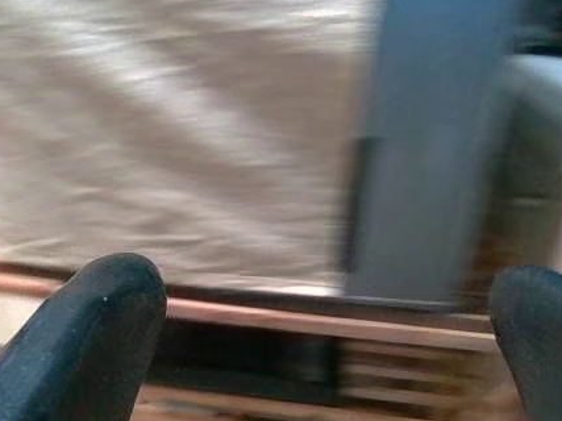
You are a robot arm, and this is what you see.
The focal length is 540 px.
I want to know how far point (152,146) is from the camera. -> 42.1 centimetres
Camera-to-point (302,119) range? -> 40.0 centimetres
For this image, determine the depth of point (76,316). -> 7.0 centimetres
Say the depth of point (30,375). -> 6.1 centimetres
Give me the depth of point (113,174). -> 43.5 centimetres
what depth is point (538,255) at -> 50.7 centimetres
